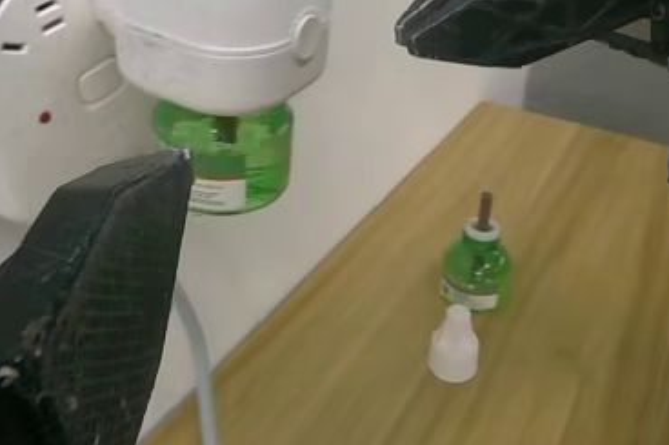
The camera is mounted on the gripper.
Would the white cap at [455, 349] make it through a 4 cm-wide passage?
Yes

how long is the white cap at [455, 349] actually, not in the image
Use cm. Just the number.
4.3

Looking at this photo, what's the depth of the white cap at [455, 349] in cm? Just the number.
38.8

